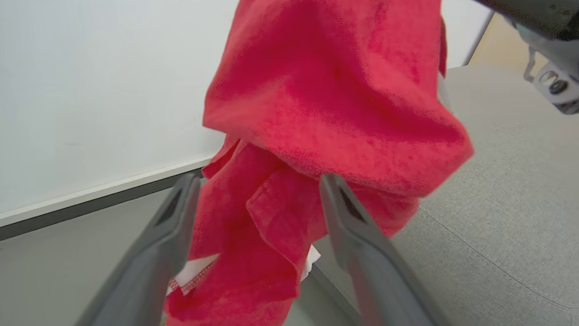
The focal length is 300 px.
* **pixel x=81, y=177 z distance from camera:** 62.8 cm.
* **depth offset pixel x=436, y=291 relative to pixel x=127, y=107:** -19.5 cm.
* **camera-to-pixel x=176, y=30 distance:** 59.4 cm.
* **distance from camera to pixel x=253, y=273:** 15.2 cm.
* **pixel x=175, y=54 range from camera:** 61.9 cm.
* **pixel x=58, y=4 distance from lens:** 44.0 cm.
